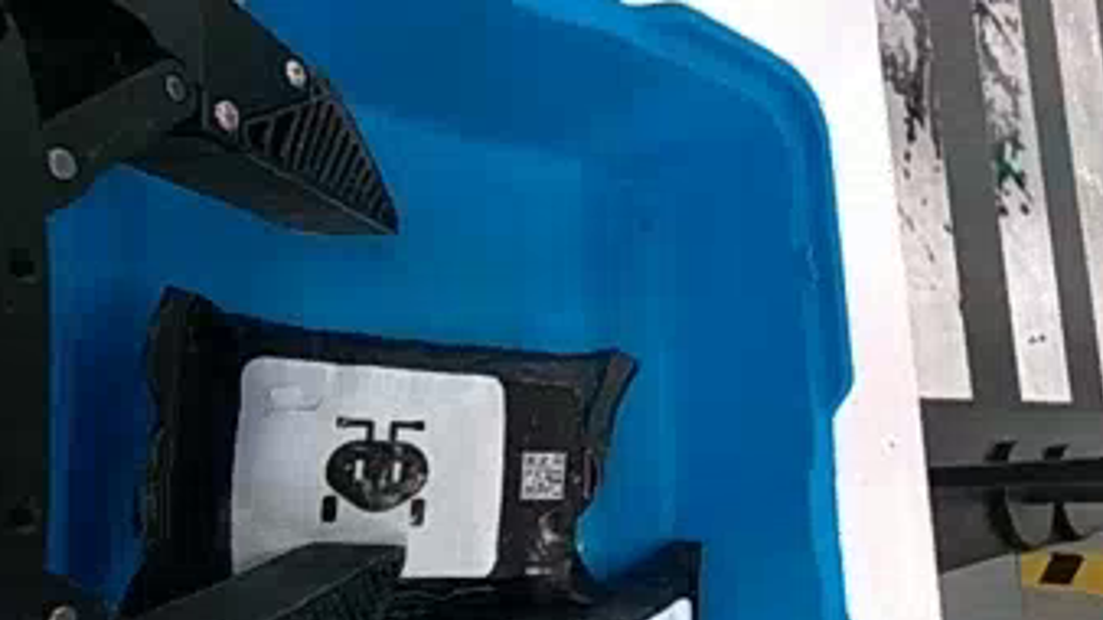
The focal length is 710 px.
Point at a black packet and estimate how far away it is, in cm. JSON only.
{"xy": [344, 438], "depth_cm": 18.0}
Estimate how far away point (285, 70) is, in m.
0.135
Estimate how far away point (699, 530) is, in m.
0.271
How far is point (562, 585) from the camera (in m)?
0.218
